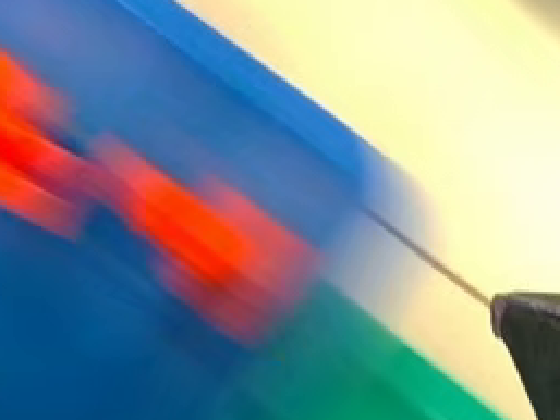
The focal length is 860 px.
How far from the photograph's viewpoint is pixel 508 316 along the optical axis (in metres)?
0.109

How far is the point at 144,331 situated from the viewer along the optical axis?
234 mm

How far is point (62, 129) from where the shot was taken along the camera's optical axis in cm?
23.8

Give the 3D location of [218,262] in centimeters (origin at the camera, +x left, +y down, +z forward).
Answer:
(1.7, 1.5, 24.0)

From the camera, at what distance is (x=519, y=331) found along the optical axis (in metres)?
0.105

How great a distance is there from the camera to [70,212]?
23.7 cm

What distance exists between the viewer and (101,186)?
9.39 inches

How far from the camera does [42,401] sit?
0.718ft

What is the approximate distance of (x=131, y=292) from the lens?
0.777 ft

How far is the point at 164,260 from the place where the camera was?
23.8 cm
